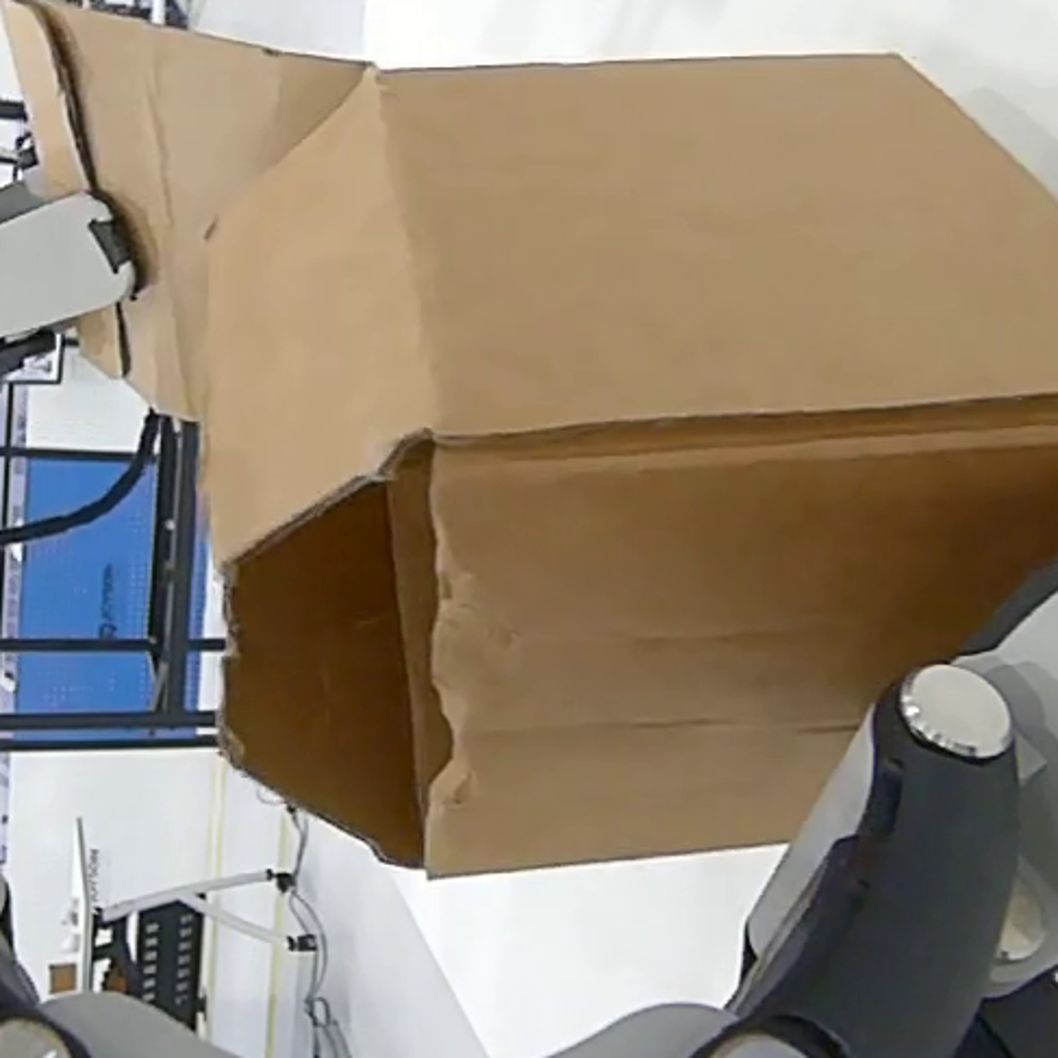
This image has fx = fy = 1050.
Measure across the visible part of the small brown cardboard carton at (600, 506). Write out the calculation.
Actual size: about 10.8 cm
Opposite edges: (576, 862), (630, 64)
Size in the image = sqrt((630 - 576)^2 + (862 - 64)^2) = 800 px
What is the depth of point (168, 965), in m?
2.526
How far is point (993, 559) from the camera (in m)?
0.107
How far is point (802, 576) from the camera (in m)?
0.111
